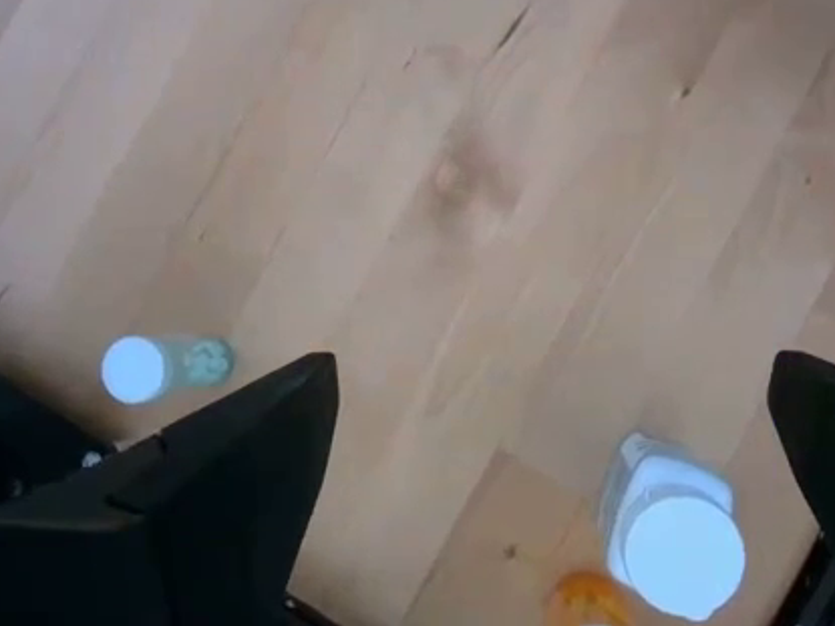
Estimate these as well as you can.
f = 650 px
The real width of the white bottle at x=153, y=365 is roughly 0.02m.
Along the camera's viewing axis, the white bottle at x=153, y=365 is 0.26m out.
